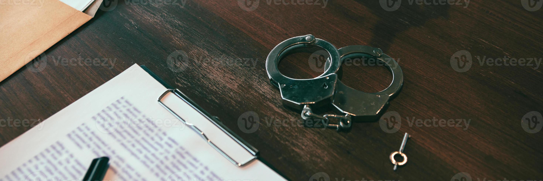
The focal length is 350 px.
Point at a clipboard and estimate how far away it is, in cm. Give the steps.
Position in the image: (209, 118)
Opposite edges: (139, 66), (282, 175)
Span in pixels = sqrt((282 - 139)**2 + (175 - 66)**2) = 180 px
Real span ~ 19.8 cm
Distance from the camera = focal length * real span / span in pixels = 350 * 19.8 / 180 = 38.5 cm
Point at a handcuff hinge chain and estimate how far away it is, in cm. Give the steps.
Position in the image: (326, 119)
Opposite edges: (302, 112), (352, 125)
Span in pixels = sqrt((352 - 302)**2 + (125 - 112)**2) = 52 px
Real span ~ 5.7 cm
Distance from the camera = focal length * real span / span in pixels = 350 * 5.7 / 52 = 38.4 cm
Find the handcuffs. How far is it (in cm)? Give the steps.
Position in the image: (332, 83)
Opposite edges: (266, 69), (394, 95)
Span in pixels = sqrt((394 - 266)**2 + (95 - 69)**2) = 131 px
Real span ~ 14.8 cm
Distance from the camera = focal length * real span / span in pixels = 350 * 14.8 / 131 = 39.5 cm
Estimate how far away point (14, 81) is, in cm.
43.4
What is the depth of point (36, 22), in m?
0.489
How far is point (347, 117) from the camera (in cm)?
38.6
